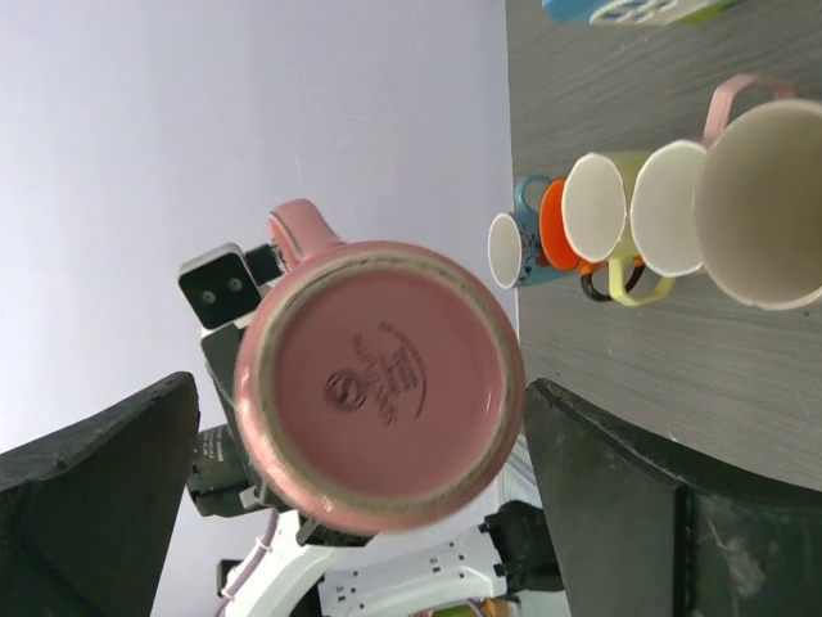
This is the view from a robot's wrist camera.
Under the convention that brightness falls off with distance from the lens in a depth image, which object shows up more dimly, the pink ceramic mug seen at column 379, row 378 or the cream mug seen at column 807, row 202?

the cream mug

Lowering the maximum range of a depth filter until one of the pink ceramic mug seen at column 379, row 378 or the cream mug seen at column 807, row 202 is dropped, which goes first?

the cream mug

Moving the cream mug seen at column 807, row 202 the least distance sideways to touch a side border, which border, left or right, would it touch?

right

If the cream mug seen at column 807, row 202 tows the pink ceramic mug seen at column 379, row 378 behind it, which way is the pair heading in the image, right or left?

right

